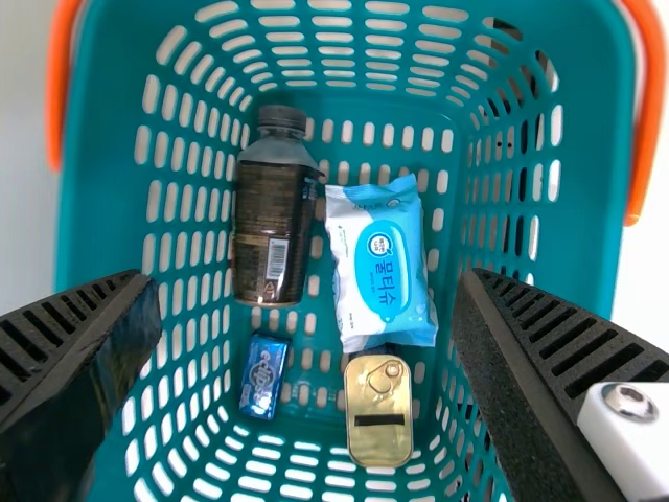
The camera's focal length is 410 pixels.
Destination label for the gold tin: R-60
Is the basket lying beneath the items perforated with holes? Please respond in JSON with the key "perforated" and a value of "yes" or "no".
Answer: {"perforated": "yes"}
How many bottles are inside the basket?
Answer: There is one bottle inside the basket.
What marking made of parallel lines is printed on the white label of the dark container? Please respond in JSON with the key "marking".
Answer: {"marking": "barcode"}
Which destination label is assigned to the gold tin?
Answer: R-60
Check which of the small blue packet located at x=263, y=377 and the bottle located at x=278, y=215 is farther from the camera. Use a full sentence.
Answer: Comparing the small blue packet located at x=263, y=377 with the bottle located at x=278, y=215, the object at greater depth is the small blue packet.
Range to the surface at x=187, y=484? Use a full sentence.
Answer: In this image, the depth of the surface at x=187, y=484 is roughly 30.7 cm.
How far is the gold tin located at x=377, y=419 from me, looking through this camera? Use a full sentence.
Answer: The camera sees the gold tin located at x=377, y=419 at a depth of 35.0 cm.
